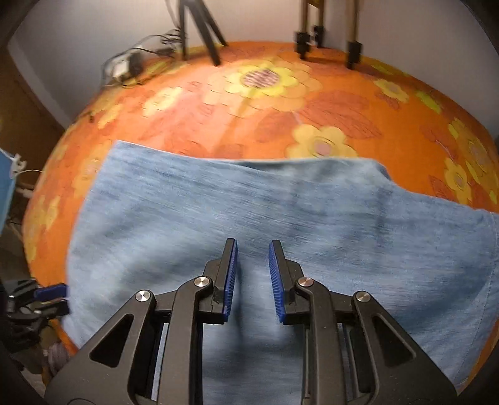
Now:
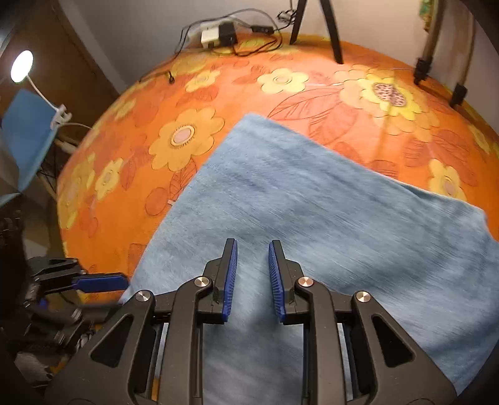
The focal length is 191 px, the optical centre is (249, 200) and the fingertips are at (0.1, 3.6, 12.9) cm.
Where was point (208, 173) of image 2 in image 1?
[90, 195]
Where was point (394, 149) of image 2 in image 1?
[244, 130]
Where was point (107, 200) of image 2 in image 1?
[52, 230]
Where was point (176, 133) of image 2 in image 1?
[88, 167]
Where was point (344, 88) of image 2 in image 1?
[210, 89]
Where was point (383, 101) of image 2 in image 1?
[247, 87]
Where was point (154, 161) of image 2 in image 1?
[75, 193]
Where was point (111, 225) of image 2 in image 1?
[55, 248]
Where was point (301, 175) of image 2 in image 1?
[140, 179]
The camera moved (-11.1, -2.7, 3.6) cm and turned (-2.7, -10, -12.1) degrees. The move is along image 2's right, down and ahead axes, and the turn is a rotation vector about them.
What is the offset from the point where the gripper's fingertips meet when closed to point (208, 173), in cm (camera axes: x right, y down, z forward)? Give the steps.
Same point in image 1: (90, 195)
Lens distortion: too large to triangulate
Estimated depth: about 17.8 cm
Right of the camera = (x - centre x) * depth / focal length = (208 - 249) * 17.8 / 191 = -3.8 cm
Down from the camera = (y - centre y) * depth / focal length = (173 - 200) * 17.8 / 191 = -2.5 cm
From the fingertips = (right, down, depth) - fingertips = (-3.8, -2.5, 17.8) - (0.1, 3.6, 12.9) = (-3.9, -6.1, 4.9) cm
Between the fingers? no
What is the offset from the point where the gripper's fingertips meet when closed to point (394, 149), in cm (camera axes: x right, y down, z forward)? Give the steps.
Same point in image 1: (244, 130)
Lens distortion: too large to triangulate
Estimated depth: about 15.5 cm
Right of the camera: about 15.5 cm
Down from the camera: about -5.5 cm
From the fingertips = (right, down, depth) - fingertips = (15.5, -5.5, 15.5) - (0.1, 3.6, 12.9) = (15.4, -9.1, 2.6) cm
Between the fingers? no
